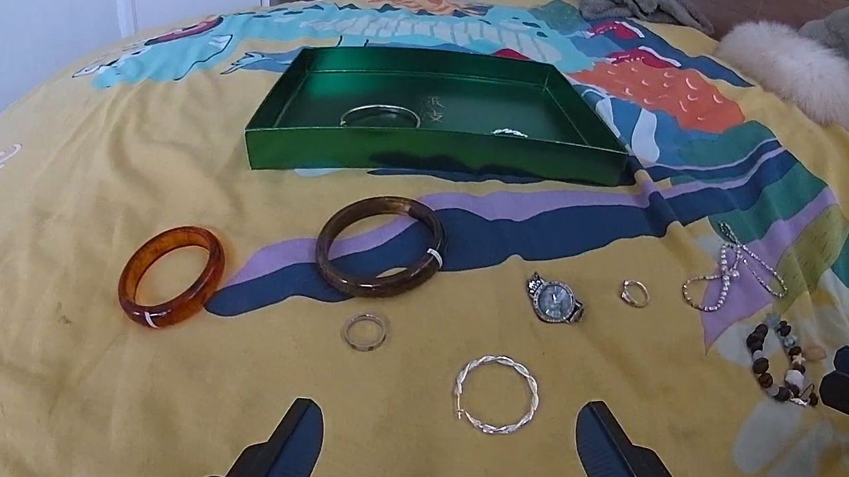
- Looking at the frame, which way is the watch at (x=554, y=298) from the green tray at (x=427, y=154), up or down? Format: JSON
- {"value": "down"}
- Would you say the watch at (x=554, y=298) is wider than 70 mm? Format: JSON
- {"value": false}
